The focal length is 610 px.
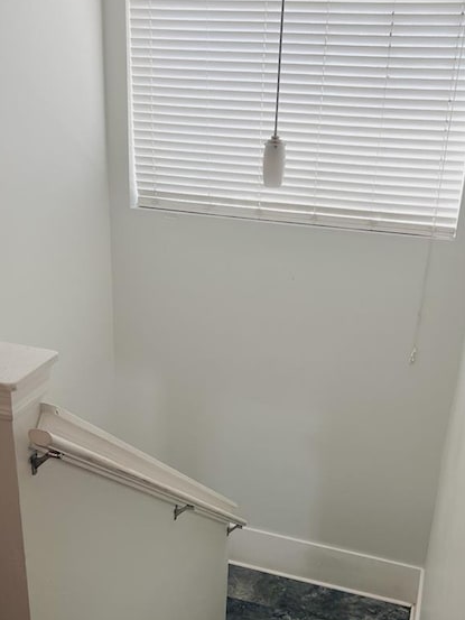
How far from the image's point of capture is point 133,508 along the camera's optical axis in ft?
6.44

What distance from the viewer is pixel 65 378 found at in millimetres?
2952

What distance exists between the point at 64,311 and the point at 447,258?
71.2 inches

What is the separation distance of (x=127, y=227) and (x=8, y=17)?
119 centimetres

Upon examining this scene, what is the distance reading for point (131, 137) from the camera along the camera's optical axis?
3122 mm

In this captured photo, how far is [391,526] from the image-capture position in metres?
3.35

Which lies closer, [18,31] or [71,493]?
[71,493]

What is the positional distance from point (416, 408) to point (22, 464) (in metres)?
2.31

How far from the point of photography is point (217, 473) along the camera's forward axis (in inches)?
141

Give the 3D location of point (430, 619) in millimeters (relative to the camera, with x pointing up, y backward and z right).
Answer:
(-1289, -2443, 827)

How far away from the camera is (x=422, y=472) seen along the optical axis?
126 inches

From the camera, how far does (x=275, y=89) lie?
9.49ft

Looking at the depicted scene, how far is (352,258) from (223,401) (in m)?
1.09

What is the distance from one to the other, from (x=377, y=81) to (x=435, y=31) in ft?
0.96

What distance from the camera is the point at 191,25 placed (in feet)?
9.51

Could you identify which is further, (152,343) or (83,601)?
(152,343)

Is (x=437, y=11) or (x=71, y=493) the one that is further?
(x=437, y=11)

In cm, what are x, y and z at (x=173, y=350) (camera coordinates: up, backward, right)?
(-23, -339, -33)

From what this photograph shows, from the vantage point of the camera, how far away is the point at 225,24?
286 cm

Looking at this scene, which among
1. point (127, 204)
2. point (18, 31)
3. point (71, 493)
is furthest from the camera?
point (127, 204)

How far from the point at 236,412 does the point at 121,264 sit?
1.04m

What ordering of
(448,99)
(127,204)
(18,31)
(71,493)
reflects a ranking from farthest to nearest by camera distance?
(127,204) > (448,99) > (18,31) > (71,493)

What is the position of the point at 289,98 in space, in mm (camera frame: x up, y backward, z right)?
(973, -2889, 264)
